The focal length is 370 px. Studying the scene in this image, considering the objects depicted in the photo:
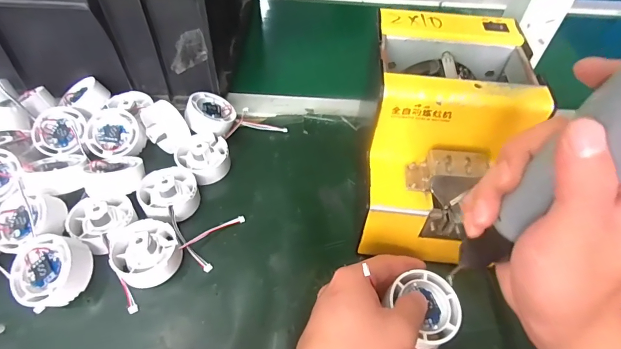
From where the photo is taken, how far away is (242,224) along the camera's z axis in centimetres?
36.2

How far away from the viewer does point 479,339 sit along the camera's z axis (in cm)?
30.0

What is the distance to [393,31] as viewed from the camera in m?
0.323

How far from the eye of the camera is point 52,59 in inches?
18.84

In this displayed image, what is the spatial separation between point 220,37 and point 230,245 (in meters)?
0.287

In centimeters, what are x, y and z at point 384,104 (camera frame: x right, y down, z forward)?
(5.4, -5.2, 27.4)

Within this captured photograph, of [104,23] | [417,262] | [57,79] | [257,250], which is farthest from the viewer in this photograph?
[57,79]

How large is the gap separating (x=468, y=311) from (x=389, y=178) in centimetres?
13.2

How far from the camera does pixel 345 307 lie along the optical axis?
22.9 centimetres

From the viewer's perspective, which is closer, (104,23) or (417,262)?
(417,262)

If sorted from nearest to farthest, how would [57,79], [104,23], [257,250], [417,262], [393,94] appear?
[393,94] < [417,262] < [257,250] < [104,23] < [57,79]

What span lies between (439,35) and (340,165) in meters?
0.157

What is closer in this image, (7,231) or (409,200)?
(409,200)

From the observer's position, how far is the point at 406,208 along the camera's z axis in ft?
0.937

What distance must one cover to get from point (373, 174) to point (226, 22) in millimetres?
338

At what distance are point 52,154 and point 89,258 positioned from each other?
0.147 meters

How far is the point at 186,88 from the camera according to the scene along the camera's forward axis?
45.7 centimetres

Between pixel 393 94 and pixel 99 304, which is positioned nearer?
pixel 393 94

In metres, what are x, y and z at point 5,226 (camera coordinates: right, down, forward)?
(-0.266, 0.045, 0.325)

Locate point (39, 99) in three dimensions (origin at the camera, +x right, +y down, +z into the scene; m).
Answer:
(-0.302, -0.084, 0.416)

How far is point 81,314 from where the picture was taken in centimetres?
30.1

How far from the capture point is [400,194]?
29.1cm

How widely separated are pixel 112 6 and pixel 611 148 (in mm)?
438
